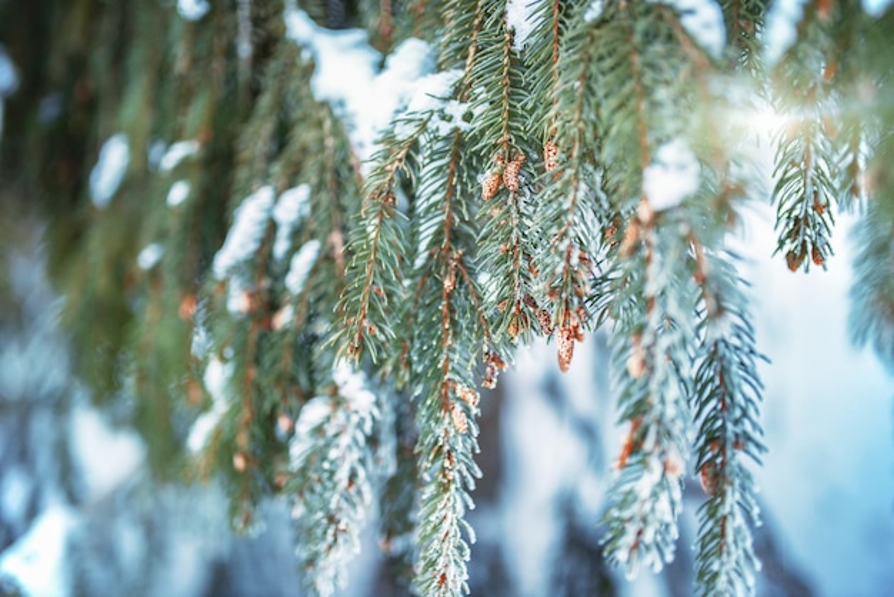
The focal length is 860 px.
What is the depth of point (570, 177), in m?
0.353
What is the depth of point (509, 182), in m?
0.386
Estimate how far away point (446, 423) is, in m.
0.402
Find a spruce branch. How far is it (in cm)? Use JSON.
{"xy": [651, 400], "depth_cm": 31.7}
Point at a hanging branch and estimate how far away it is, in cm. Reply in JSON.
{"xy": [724, 432], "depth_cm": 37.6}
